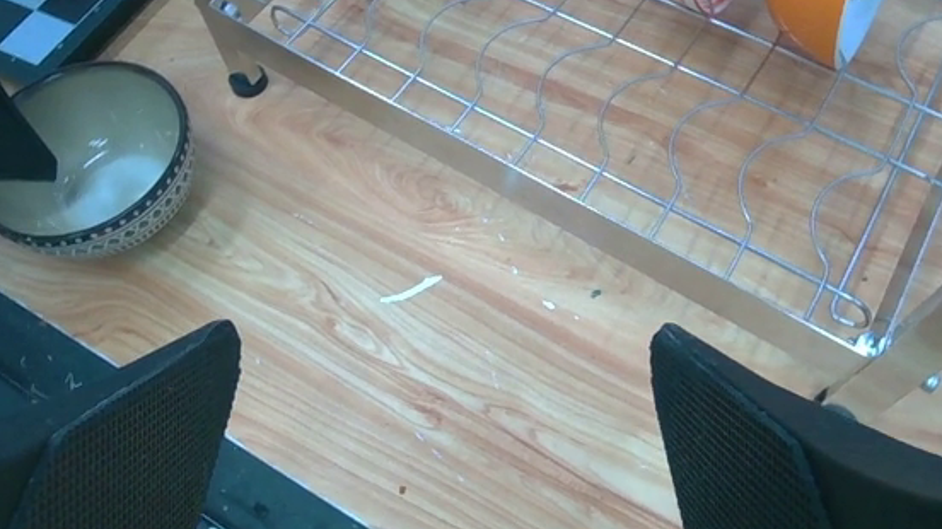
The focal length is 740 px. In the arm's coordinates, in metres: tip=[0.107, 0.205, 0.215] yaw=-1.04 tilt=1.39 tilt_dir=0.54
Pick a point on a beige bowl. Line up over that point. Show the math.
Beige bowl: pixel (103, 110)
Spot straight below the gripper: (491, 517)
Error right in the picture: about -0.212 m
Error up in the picture: about 0.210 m
Picture right, in the arm's axes = (cos(yaw), sin(yaw)) = (cos(-1.04), sin(-1.04)) = (0.506, -0.862)
Picture up, in the arm's axes = (-sin(yaw), cos(yaw)) = (0.862, 0.506)
Move = error right * picture right + error up * picture up = -0.212 * (0.506, -0.862) + 0.210 * (0.862, 0.506) = (0.074, 0.289) m
Target = tip + move = (0.107, 0.205) + (0.074, 0.289) = (0.181, 0.494) m
Distance to move = sqrt(0.074^2 + 0.289^2) = 0.298 m
Lined up already (within 0.02 m)? 0.298 >= 0.02, so no
